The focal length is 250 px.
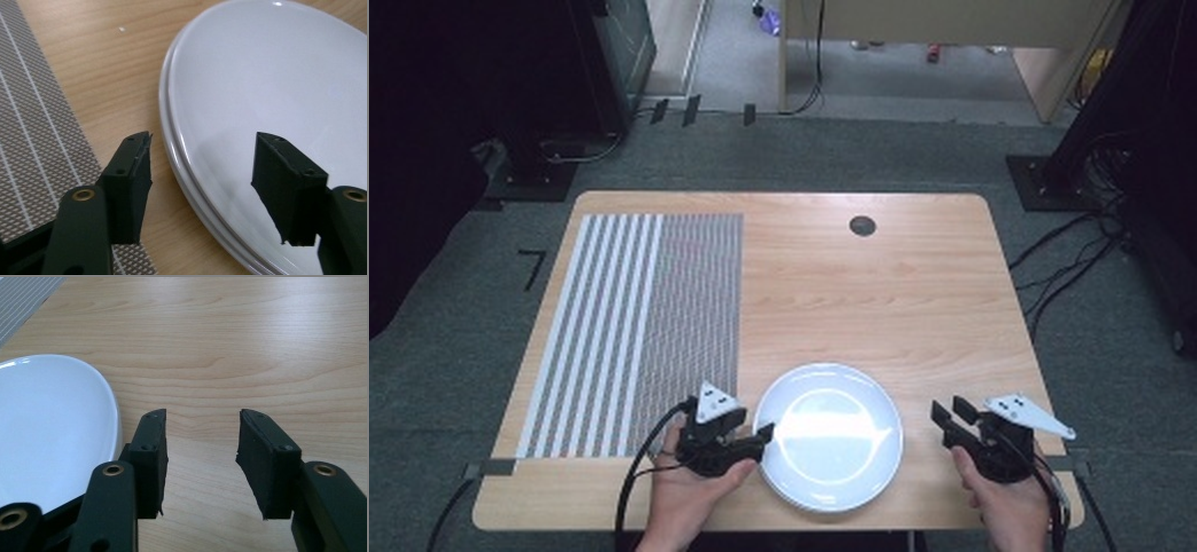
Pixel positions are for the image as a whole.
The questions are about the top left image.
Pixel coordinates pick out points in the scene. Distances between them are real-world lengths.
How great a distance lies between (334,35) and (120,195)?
0.210 meters

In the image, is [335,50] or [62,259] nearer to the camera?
[62,259]

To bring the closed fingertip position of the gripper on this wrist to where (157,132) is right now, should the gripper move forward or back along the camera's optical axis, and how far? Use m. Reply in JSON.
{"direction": "forward", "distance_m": 0.033}

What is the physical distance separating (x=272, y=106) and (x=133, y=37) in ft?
0.352

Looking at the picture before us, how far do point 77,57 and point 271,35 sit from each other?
0.135 m

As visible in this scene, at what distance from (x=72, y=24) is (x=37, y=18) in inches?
0.86

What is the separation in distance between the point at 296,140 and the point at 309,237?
0.095 meters

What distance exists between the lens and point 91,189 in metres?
0.069

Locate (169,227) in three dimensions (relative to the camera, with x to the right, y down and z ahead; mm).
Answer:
(-7, 45, 124)

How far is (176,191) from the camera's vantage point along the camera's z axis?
134mm

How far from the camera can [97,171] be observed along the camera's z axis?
0.415 ft

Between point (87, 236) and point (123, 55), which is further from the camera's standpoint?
point (123, 55)

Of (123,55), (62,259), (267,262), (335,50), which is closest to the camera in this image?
(62,259)

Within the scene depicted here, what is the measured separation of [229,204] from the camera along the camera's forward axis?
0.375 feet

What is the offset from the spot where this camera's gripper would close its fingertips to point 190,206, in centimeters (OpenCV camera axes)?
(-0.5, 2.9, 1.8)

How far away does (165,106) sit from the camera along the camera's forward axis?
0.433ft

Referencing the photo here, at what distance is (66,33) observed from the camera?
16.2 centimetres

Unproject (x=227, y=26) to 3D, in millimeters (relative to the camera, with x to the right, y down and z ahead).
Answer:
(29, -74, 166)

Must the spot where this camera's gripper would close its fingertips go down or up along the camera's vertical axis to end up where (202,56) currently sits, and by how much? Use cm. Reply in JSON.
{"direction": "up", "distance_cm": 5.6}

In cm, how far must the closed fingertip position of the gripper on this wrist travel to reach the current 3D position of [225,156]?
1.8

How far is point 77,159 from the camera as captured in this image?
4.97 inches

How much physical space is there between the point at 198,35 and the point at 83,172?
0.341ft

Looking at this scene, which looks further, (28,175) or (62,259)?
(28,175)

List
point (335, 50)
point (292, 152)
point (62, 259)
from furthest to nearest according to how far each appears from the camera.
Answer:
point (335, 50) → point (292, 152) → point (62, 259)

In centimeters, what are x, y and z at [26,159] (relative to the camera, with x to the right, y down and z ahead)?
(-7.6, 1.1, 12.0)

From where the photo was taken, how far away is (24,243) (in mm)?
62

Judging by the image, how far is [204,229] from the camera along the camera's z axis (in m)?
0.128
